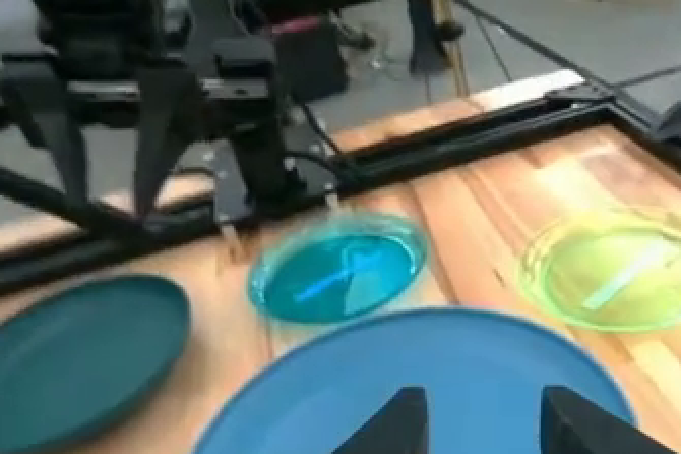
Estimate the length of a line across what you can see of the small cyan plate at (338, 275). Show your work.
Real size ≈ 15.1 cm
Edges: (251, 297), (423, 240)
Apparent size = √((423 − 251)² + (297 − 240)²) = 181 px
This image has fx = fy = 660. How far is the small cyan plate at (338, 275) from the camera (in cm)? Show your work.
Distance from the camera = focal length × real size ÷ apparent size = 660 × 15.1 ÷ 181 = 55.1 cm
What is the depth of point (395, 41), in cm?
351.8
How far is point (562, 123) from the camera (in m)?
0.69
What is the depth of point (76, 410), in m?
0.47
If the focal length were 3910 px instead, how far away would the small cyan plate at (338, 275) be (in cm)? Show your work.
Distance from the camera = focal length × real size ÷ apparent size = 3910 × 15.1 ÷ 181 = 326.2 cm
